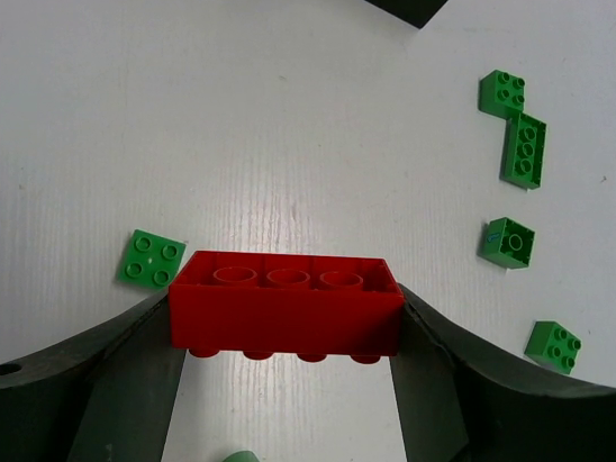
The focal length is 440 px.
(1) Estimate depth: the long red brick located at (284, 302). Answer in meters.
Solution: I'd estimate 0.116 m.
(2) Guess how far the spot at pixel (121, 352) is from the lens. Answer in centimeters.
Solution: Roughly 9.0 cm from the viewpoint.
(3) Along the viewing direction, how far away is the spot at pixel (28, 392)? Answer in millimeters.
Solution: I'd estimate 61 mm.
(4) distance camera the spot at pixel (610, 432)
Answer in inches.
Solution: I'd say 1.7 in.
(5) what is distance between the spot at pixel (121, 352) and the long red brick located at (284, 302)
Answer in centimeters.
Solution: Somewhere around 4.2 cm.
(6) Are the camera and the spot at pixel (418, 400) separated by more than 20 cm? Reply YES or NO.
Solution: NO
